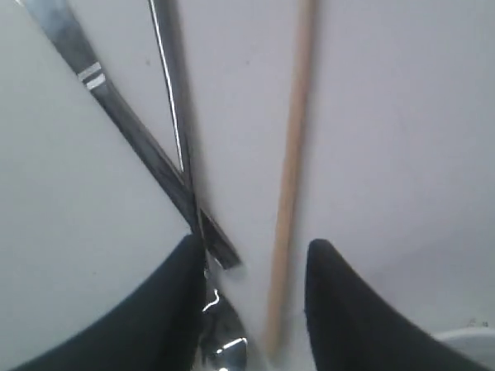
Prompt: Does the direction the gripper faces take it within 1 inch of the steel knife at (124, 124)? Return a boolean.
Response: False

Prompt: Does the direction the gripper faces take it within 1.6 inches of the steel spoon at (221, 355)? Return a boolean.
Response: False

Prompt: Does the direction the gripper faces take it within 2 inches of the wooden chopstick at (292, 164)? Return a boolean.
Response: True

